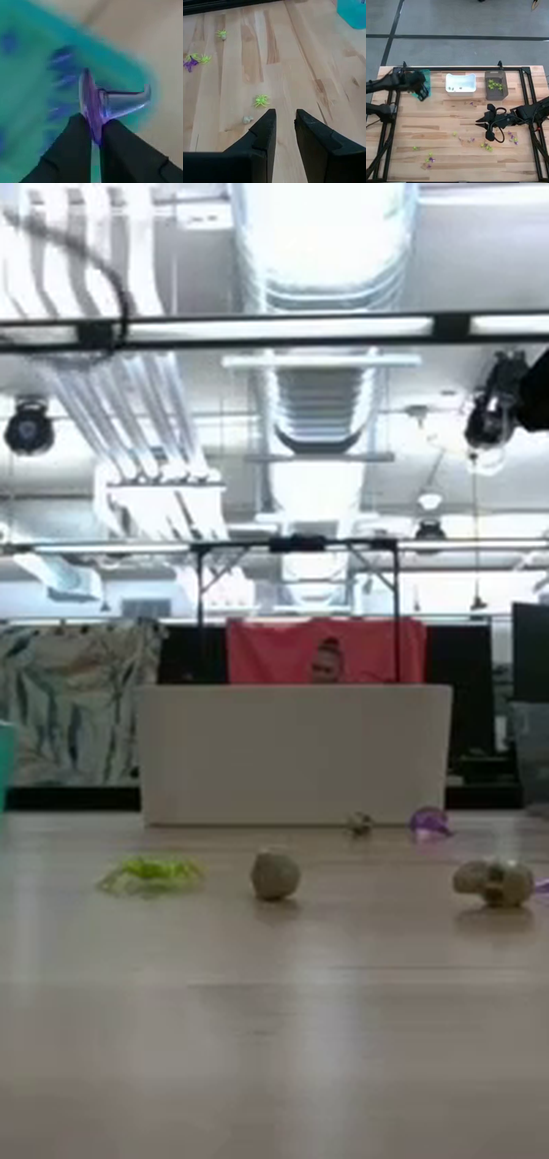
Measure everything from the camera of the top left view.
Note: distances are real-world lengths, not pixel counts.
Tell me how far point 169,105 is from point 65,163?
0.19 metres

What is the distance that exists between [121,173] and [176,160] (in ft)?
0.60

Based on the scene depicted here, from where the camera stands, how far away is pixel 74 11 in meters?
0.27

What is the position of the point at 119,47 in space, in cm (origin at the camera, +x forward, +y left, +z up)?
(26.0, -2.1, 3.5)

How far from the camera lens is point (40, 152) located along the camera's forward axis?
0.855ft

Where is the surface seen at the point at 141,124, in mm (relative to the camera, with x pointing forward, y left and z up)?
(253, -37, -24)

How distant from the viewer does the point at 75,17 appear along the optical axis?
0.27 meters

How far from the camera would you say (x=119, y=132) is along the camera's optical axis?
0.309 feet

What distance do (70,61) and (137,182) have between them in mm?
202

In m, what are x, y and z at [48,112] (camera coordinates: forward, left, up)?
(0.262, 0.034, -0.017)

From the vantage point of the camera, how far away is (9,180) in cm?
26.2

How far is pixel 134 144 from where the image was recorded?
8.6cm

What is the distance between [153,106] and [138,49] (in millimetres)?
45

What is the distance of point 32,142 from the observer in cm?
26.2

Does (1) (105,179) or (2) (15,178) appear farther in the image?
(2) (15,178)

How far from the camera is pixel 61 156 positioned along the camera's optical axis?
76 millimetres

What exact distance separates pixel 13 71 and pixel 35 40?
0.03 meters

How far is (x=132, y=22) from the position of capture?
0.854 feet

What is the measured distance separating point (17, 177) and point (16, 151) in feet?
0.07
